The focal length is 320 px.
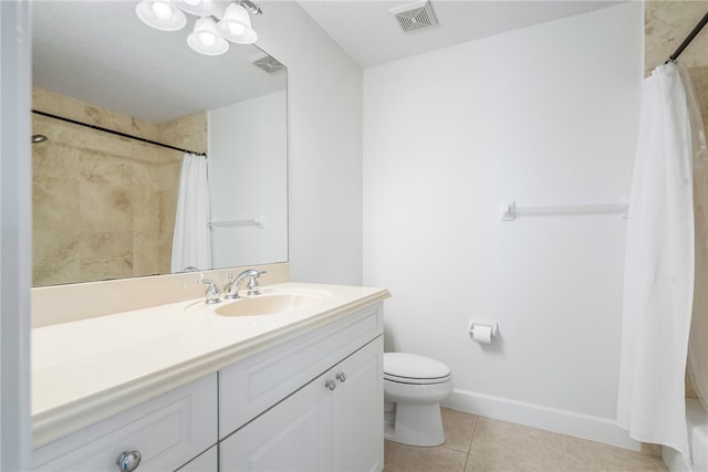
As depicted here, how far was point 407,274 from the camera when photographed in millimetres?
2225

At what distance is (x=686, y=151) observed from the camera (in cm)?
136

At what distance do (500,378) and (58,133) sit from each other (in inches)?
91.3

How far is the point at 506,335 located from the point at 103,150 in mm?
2121

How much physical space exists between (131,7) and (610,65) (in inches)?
87.1

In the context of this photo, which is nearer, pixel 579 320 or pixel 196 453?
pixel 196 453

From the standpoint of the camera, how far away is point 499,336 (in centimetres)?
196

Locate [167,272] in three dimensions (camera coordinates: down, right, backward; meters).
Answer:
(0.13, -0.66, -1.14)

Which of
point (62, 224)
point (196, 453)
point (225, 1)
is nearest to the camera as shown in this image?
point (196, 453)

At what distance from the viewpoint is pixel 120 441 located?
1.65 ft

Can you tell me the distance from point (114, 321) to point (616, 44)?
8.34ft

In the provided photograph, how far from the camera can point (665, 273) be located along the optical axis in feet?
4.51

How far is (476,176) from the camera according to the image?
6.62 ft

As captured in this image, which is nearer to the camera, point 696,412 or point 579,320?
point 696,412

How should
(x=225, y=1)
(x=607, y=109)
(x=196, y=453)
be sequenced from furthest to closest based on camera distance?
(x=607, y=109)
(x=225, y=1)
(x=196, y=453)

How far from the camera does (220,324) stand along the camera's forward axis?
2.71 ft

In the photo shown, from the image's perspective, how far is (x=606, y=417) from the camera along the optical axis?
173 cm

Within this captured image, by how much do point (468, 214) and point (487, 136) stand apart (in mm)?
493

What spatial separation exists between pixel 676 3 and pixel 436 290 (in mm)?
1882

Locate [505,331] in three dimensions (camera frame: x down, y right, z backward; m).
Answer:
(0.57, 0.91, -1.95)

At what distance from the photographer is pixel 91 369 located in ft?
1.73

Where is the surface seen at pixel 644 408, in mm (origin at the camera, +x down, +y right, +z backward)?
(739, 1243, -1379)

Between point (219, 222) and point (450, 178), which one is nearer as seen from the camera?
point (219, 222)
